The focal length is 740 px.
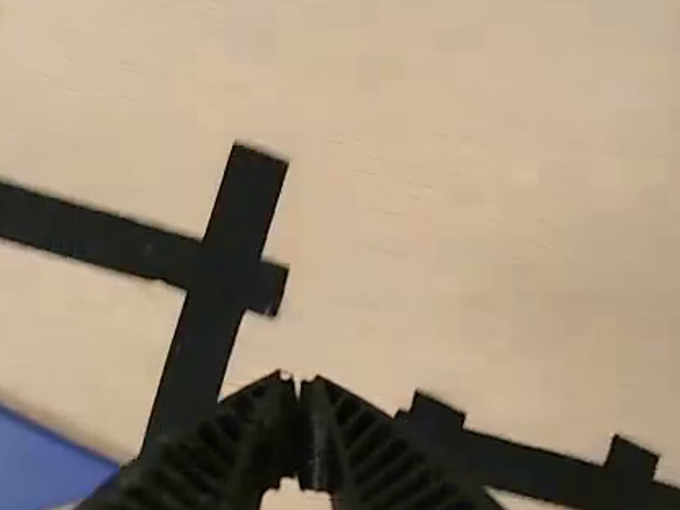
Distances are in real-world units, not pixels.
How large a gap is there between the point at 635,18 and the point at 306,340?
155mm

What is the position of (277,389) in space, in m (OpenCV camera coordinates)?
(-0.011, 0.023, 0.124)

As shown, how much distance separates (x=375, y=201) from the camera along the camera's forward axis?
0.793 ft

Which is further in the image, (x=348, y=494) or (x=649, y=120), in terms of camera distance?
(x=649, y=120)

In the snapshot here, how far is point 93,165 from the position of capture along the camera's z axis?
0.230 metres

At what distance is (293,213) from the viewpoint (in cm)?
23.8

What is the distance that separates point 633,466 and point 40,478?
0.192m

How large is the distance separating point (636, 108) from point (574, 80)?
0.024 metres

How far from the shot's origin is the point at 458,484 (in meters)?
0.099

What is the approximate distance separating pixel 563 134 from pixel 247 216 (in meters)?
0.109

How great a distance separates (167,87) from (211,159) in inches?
1.01

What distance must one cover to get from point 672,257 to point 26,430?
0.216 meters

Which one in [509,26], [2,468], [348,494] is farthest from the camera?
[509,26]

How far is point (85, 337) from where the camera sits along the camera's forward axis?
0.229 meters

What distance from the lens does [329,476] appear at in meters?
0.113

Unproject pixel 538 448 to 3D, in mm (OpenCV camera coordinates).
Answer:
(67, 65, 248)

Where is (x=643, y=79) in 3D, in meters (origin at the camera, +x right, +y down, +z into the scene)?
(0.103, -0.060, 0.255)

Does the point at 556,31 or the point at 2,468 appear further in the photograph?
the point at 556,31

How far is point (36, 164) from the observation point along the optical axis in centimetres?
22.8

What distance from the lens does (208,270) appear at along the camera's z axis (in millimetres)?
234

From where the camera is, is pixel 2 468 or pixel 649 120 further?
pixel 649 120

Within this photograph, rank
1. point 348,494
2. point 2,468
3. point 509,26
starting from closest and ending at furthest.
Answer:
point 348,494, point 2,468, point 509,26

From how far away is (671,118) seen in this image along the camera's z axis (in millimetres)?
256
